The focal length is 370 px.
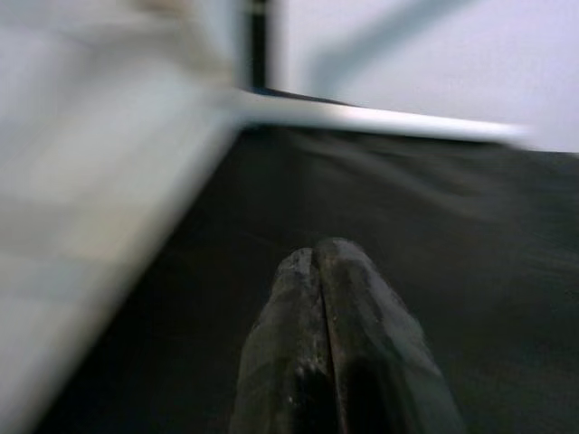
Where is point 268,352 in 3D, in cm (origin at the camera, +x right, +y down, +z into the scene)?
(-0.4, 2.3, 6.1)

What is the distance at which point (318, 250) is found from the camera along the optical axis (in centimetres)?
9.3

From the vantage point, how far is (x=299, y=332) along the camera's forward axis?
6.4 centimetres

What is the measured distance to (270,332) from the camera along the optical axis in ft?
0.209

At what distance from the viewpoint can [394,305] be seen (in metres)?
0.067

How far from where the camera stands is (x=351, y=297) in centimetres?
6.7

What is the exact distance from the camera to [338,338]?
0.211 ft

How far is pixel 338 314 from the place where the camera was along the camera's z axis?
6.7 centimetres

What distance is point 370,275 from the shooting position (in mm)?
74

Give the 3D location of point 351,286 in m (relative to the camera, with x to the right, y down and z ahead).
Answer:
(0.012, 0.014, 0.070)

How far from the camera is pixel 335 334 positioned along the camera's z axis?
6.5 cm
